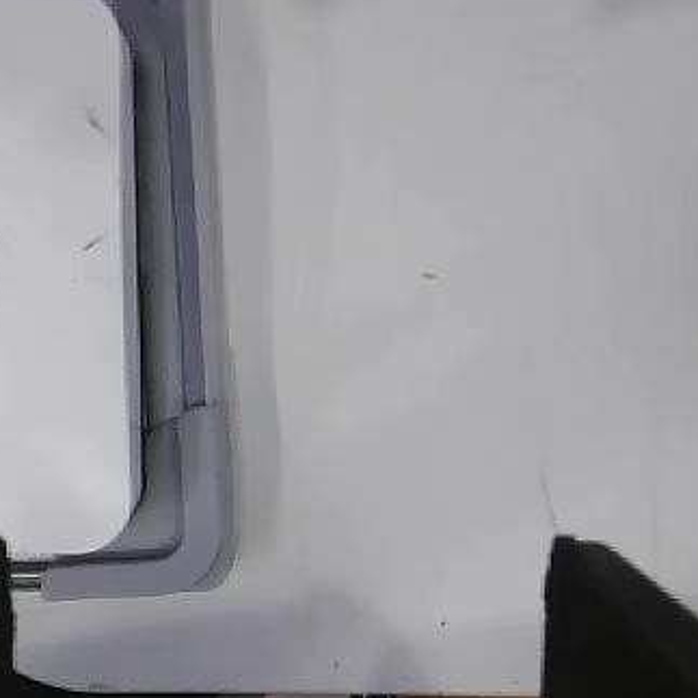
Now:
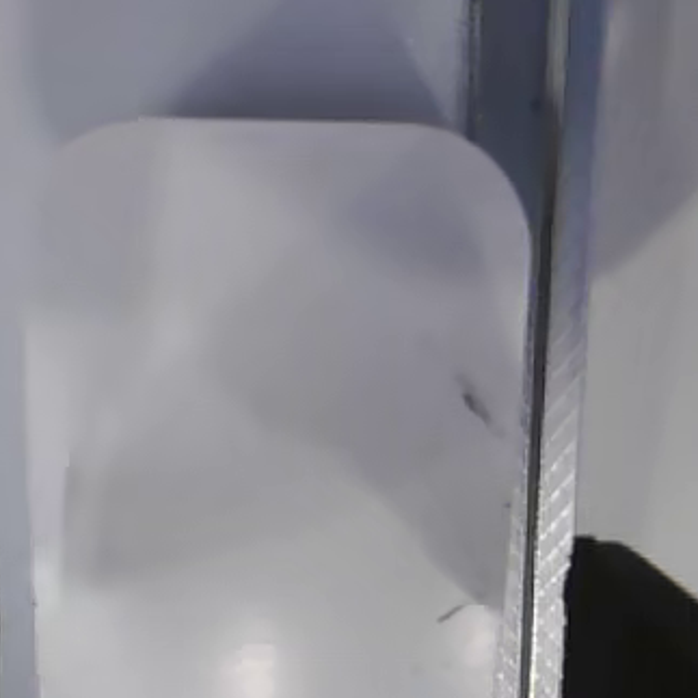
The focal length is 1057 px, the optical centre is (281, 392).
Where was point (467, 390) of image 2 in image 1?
[90, 116]
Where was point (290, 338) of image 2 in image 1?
out of view
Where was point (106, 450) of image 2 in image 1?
out of view
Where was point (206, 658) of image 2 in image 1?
out of view
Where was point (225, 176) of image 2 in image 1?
out of view
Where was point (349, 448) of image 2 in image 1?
[29, 151]
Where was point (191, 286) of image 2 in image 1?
out of view
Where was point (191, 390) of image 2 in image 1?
out of view
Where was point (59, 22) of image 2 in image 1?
out of view
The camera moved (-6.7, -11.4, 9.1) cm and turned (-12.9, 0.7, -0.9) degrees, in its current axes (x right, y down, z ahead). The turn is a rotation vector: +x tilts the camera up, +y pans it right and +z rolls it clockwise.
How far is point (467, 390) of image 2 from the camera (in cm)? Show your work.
Same point in image 1: (90, 116)
Lens distortion: small
With the camera's turn undone = (90, 116) rotated by (12.9, -0.7, 0.9) degrees = (65, -164)
Disparity in y = -164 − 390 = -554 px
Pixels from centre = -164 − 392 = -556 px
Depth = (focal length × move down − pixels from centre × move ahead) ÷ disparity = (1057 × (-11.4) − (-556) × 9.1) ÷ (-554) = (-12049.8 − (-5059.6)) ÷ (-554) = -6990.2 ÷ (-554) = 12.6 cm
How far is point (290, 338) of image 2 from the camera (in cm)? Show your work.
Same point in image 1: out of view, so can't triangulate
Depth ≈ 12.8 cm
